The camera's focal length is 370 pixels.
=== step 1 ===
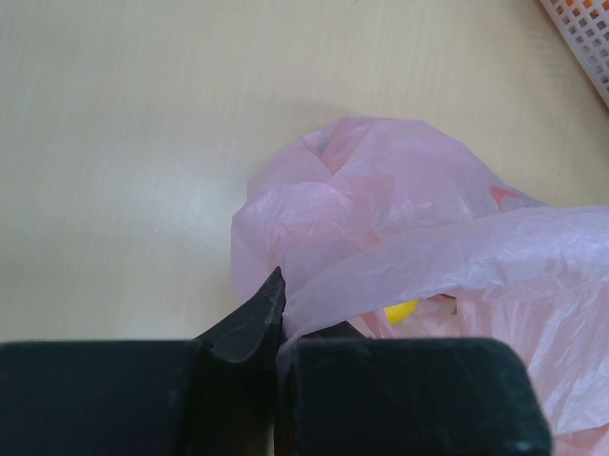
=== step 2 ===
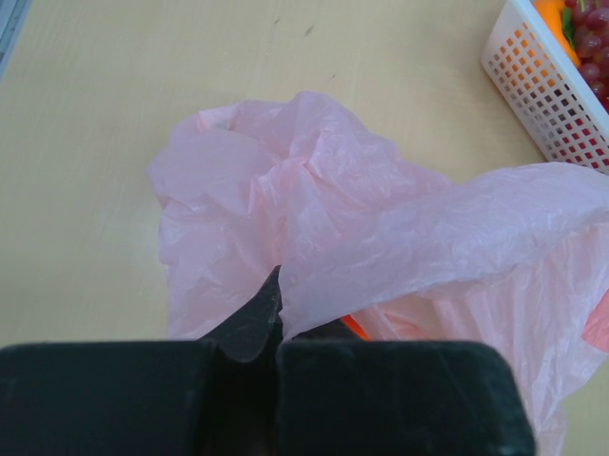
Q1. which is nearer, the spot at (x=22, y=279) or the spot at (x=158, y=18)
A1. The spot at (x=22, y=279), it seems.

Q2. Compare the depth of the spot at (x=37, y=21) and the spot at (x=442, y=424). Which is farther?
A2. I think the spot at (x=37, y=21).

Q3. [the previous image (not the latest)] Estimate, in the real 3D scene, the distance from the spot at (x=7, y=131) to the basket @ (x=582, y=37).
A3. Straight line: 48.4 centimeters.

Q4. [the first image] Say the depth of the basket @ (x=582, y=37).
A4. It's about 32.6 centimeters away.

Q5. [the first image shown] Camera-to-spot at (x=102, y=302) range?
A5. 28.1 centimeters or so.

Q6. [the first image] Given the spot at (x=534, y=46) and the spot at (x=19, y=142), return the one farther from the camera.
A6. The spot at (x=534, y=46) sits farther back.

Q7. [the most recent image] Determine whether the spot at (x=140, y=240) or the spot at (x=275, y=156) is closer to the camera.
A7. Should be the spot at (x=275, y=156).

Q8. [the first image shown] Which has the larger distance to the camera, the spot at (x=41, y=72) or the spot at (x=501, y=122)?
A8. The spot at (x=501, y=122) sits farther back.

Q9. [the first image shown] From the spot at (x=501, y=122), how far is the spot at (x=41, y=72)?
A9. Somewhere around 39.0 centimeters.

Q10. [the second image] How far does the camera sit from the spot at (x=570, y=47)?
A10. Estimated at 33.3 centimeters.

